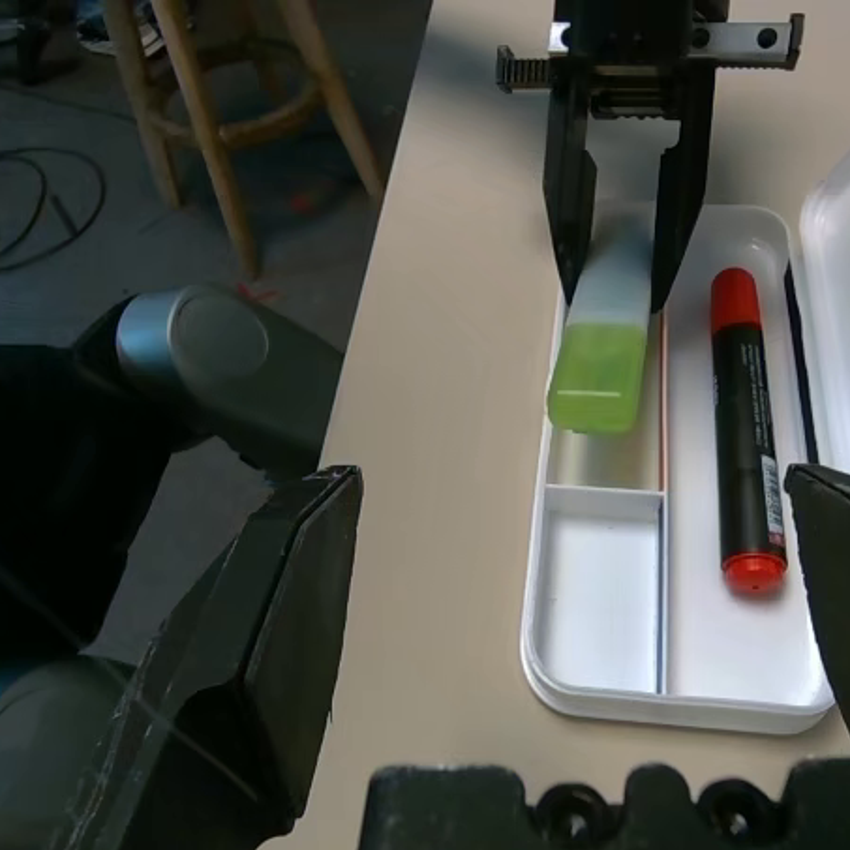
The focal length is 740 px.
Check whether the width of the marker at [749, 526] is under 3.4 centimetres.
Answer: Yes.
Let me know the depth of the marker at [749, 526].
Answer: Estimated at 21.2 centimetres.
